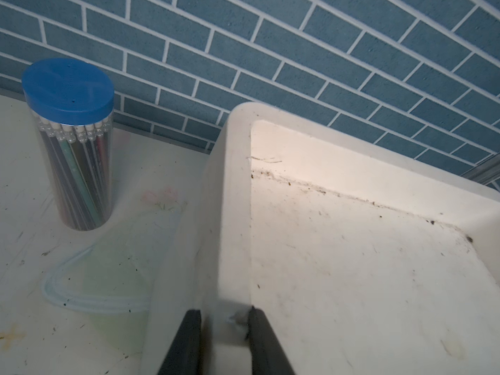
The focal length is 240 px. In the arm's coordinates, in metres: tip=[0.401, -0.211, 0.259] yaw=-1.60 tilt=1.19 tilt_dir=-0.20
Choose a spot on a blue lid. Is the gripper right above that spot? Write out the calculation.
Blue lid: at (67, 88)
Spot straight below the gripper: (223, 312)
Gap right in the picture ≈ -0.119 m
Gap up in the picture ≈ 0.160 m
Picture right, in the arm's axes = (cos(yaw), sin(yaw)) = (cos(-1.60), sin(-1.60)) = (-0.029, -1.000)
Picture up, in the arm's axes = (-sin(yaw), cos(yaw)) = (1.000, -0.029)
Move = gap right * picture right + gap up * picture up = -0.119 * (-0.029, -1.000) + 0.160 * (1.000, -0.029) = (0.163, 0.114) m
New position = tip + move = (0.401, -0.211) + (0.163, 0.114) = (0.564, -0.097) m
Length of the move = sqrt(0.163^2 + 0.114^2) = 0.199 m
Lined up (within 0.02 m)? 0.199 >= 0.02, so no
